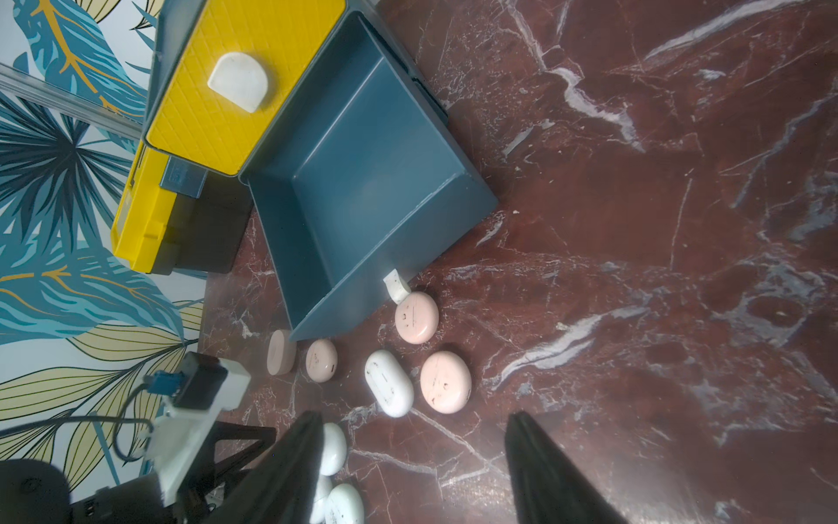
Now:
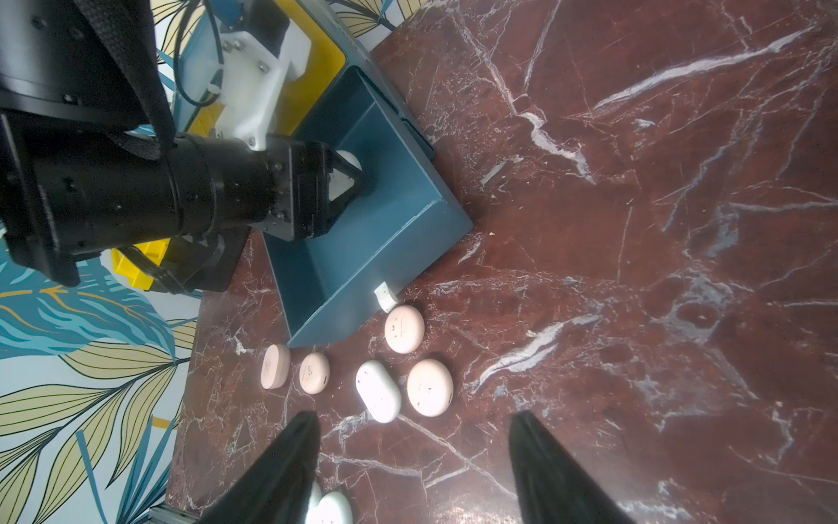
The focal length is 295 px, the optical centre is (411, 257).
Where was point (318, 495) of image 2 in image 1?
[327, 488]
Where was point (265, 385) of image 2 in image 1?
[271, 371]
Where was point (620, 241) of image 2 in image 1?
[675, 220]
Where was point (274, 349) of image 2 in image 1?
[279, 334]
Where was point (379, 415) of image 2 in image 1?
[389, 409]
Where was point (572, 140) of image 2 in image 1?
[616, 100]
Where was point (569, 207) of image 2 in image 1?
[611, 180]
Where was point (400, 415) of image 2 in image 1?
[412, 409]
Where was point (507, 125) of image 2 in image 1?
[535, 85]
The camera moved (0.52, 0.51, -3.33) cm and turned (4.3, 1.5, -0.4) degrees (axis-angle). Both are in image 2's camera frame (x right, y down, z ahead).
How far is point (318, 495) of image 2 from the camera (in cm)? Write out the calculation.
Match in image 1: (327, 488)
Lens distortion: small, but non-square pixels can throw off triangulation
Estimated depth ≈ 35.0 cm
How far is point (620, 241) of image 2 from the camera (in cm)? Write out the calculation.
Match in image 1: (675, 220)
Lens distortion: small
With the camera's turn undone = (675, 220) rotated by (-4.3, -1.5, 0.4) degrees = (660, 245)
Shift in x = 660 − 620 = 40 px
Pixels from centre = 660 − 411 = 249 px
Depth = (focal length × move right − pixels from centre × move ahead) / shift = (295 × 0.52 − 249 × (-3.33)) / 40 = (153.4 − (-829.17)) / 40 = 982.57 / 40 = 24.6 cm
